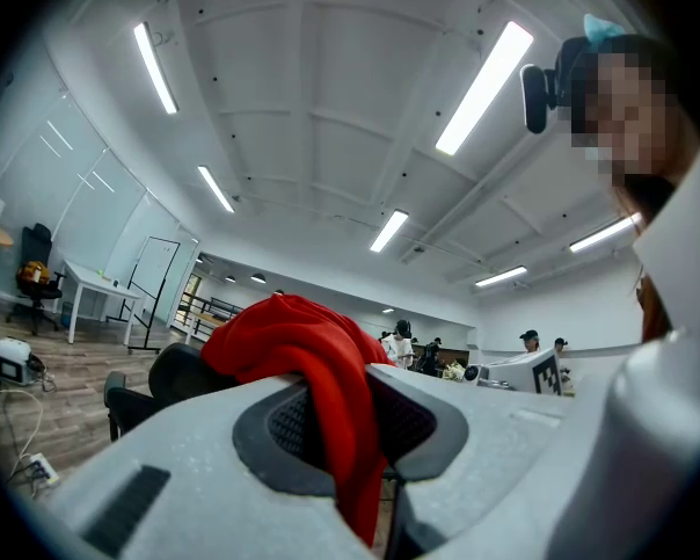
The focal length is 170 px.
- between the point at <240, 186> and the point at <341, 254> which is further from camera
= point at <341, 254>
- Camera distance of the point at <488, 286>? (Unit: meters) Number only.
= 4.6
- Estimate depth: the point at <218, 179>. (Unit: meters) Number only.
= 3.0
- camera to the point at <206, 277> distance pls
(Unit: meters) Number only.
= 5.1
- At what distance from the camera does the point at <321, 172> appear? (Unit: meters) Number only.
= 3.0
